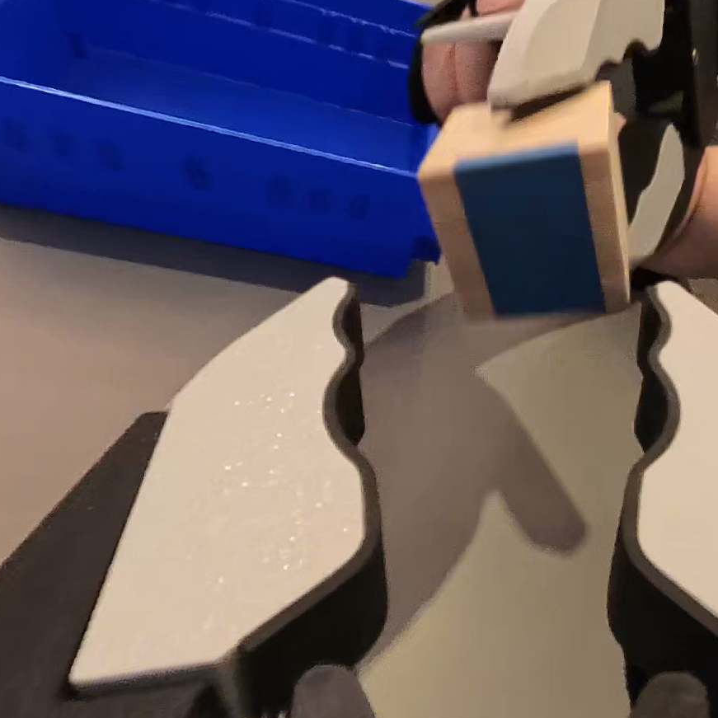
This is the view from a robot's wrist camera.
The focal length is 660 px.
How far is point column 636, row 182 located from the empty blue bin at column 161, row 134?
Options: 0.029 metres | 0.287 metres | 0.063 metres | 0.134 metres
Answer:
0.287 metres
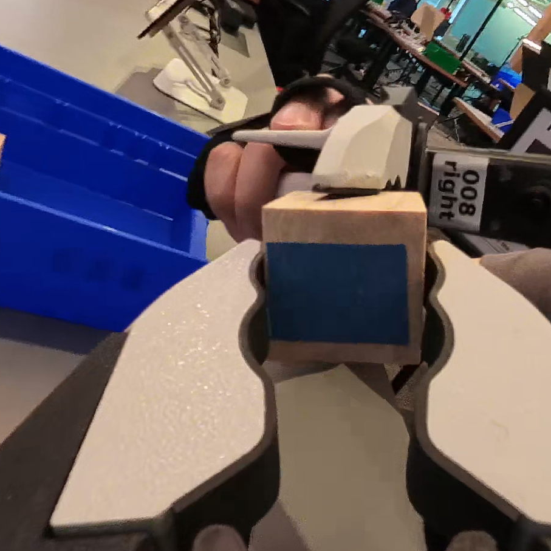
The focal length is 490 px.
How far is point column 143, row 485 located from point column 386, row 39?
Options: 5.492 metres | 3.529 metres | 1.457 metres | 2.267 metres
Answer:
5.492 metres
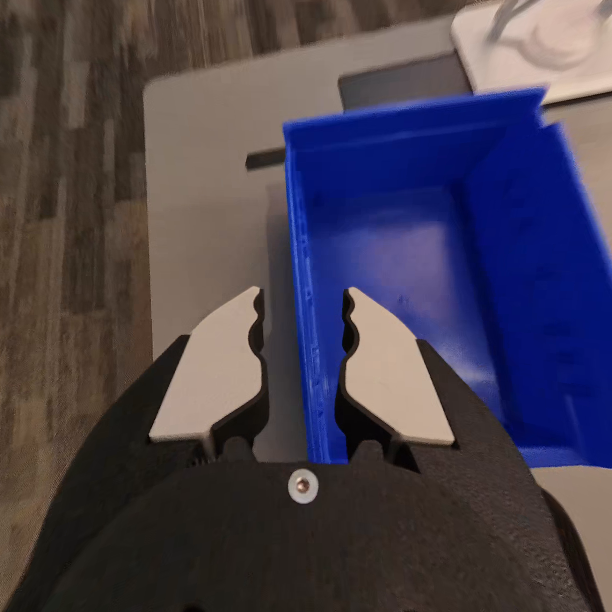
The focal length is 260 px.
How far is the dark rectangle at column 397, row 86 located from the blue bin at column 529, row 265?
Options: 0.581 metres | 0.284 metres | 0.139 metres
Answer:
0.284 metres
